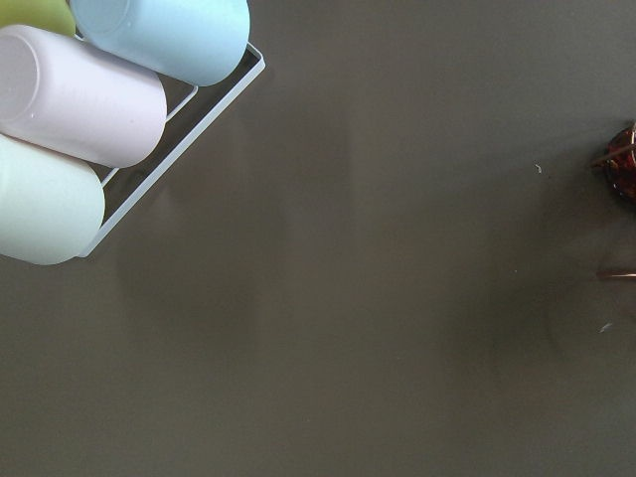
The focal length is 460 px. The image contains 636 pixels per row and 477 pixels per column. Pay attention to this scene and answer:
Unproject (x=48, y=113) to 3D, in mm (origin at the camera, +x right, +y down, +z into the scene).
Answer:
(-144, -68, 246)

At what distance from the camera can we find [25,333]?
37.6 centimetres

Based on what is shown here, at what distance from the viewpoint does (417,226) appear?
37.9 centimetres

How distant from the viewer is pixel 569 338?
0.37 metres

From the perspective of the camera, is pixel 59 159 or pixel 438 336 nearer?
pixel 59 159

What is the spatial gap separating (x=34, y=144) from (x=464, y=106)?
317 mm

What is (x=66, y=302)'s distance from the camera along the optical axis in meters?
0.38

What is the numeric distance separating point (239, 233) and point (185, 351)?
0.344 ft

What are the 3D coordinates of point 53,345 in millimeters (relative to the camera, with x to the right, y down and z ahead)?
(-215, 85, 374)

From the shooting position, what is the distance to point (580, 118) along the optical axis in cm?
38.5

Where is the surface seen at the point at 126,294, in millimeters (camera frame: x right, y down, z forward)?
(-157, 44, 378)

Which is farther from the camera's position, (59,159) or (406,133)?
(406,133)

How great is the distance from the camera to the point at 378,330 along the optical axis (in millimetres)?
370

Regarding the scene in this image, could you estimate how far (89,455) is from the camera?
1.195 feet

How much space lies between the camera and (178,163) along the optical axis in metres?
0.39

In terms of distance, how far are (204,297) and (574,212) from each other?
12.21 inches

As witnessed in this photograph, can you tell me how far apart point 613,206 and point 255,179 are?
294 mm

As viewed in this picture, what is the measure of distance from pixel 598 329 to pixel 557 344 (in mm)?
35

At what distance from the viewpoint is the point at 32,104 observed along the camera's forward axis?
0.24 m

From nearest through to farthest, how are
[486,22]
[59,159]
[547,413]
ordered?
[59,159], [547,413], [486,22]

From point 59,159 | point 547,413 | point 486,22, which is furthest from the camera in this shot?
point 486,22

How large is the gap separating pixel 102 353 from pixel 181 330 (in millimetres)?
66

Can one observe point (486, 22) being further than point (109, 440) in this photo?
Yes
